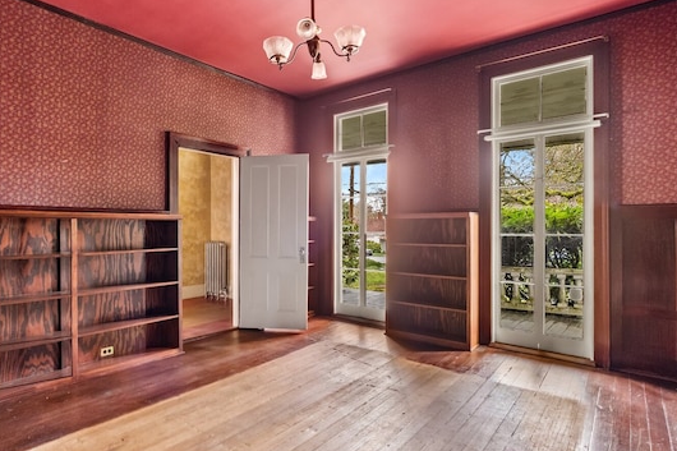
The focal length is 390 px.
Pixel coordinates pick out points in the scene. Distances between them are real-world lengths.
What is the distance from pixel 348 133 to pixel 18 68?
3899mm

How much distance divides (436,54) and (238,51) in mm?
2306

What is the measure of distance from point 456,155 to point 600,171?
1.44 m

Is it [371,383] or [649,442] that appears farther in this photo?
[371,383]

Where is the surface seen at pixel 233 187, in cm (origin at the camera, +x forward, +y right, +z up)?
(520, -144, 52)

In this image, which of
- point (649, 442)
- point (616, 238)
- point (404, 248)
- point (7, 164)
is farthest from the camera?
point (404, 248)

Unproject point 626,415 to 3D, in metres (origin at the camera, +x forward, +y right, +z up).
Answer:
(2.92, 2.07, -1.37)

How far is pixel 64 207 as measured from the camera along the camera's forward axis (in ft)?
11.3

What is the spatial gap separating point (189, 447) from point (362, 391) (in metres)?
1.42

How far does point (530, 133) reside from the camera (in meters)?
4.31

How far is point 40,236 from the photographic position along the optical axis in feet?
10.8

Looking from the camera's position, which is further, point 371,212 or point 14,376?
point 371,212

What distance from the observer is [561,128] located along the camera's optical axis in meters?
4.11

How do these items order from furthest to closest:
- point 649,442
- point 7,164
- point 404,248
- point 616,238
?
1. point 404,248
2. point 616,238
3. point 7,164
4. point 649,442

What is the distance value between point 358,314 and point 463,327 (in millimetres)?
1588

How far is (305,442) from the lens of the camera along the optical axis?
2470 millimetres

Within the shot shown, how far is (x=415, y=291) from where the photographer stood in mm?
4970

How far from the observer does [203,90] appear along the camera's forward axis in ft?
15.4

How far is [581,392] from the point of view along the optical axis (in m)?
3.31

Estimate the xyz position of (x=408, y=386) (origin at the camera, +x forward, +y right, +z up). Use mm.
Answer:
(3369, 588, -1378)

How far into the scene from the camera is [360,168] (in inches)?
222

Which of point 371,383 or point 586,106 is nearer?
point 371,383

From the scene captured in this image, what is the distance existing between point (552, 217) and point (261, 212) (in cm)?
340
